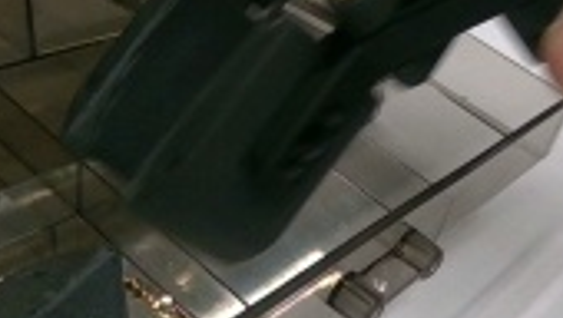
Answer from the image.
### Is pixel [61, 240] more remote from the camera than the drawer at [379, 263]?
yes

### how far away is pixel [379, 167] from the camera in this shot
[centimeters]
around 29.3 cm

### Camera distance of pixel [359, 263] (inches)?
around 6.7 in

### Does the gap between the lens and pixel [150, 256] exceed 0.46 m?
no

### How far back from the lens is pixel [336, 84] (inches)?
around 4.6 in

